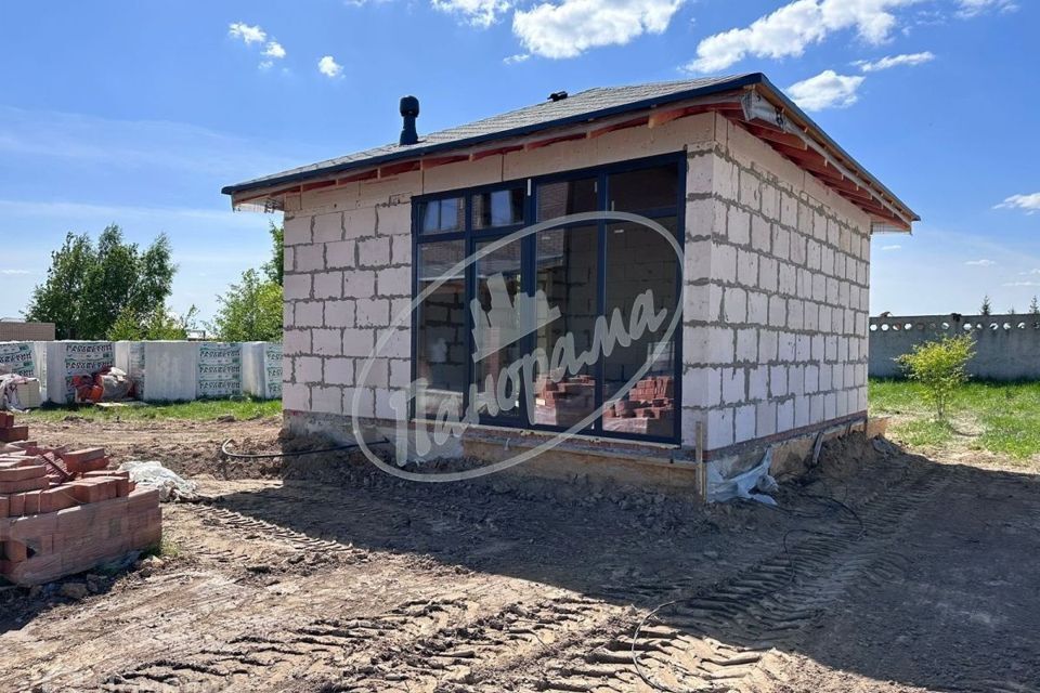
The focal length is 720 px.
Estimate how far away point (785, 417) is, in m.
7.805
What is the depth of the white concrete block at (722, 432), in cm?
636.7
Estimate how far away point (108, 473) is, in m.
5.078
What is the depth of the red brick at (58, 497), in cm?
452.0
